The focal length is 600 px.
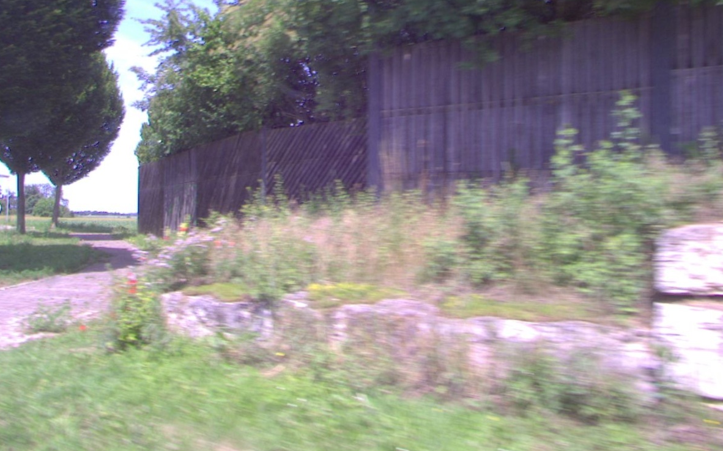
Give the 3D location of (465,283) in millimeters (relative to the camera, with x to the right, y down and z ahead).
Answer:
(775, 413, 4559)

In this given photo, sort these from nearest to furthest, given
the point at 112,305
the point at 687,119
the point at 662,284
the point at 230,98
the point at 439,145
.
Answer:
the point at 662,284 < the point at 687,119 < the point at 439,145 < the point at 112,305 < the point at 230,98

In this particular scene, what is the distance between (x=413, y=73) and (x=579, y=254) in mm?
3014

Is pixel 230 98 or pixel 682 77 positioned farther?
pixel 230 98

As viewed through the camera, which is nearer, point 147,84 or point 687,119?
point 687,119

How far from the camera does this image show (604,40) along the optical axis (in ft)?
18.8

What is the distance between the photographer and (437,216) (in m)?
5.82

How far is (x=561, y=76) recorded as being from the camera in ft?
19.4

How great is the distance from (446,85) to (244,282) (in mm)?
2960

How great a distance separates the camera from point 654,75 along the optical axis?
5.52m

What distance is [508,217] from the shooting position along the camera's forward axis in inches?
183

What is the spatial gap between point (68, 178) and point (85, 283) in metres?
19.2

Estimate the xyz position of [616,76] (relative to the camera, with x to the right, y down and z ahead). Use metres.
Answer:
(2.42, -1.36, 5.66)

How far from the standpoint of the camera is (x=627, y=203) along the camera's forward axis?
173 inches

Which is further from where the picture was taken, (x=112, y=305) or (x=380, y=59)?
(x=112, y=305)

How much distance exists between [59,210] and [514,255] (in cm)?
2693

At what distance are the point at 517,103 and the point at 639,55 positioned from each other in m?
1.19

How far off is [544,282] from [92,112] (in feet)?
62.3

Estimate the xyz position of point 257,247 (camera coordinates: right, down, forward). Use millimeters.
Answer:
(-998, 197, 5765)

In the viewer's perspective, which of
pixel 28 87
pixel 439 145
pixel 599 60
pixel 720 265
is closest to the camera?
pixel 720 265

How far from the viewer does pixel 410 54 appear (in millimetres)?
6670

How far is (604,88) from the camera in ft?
18.8

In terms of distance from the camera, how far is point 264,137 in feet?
44.5
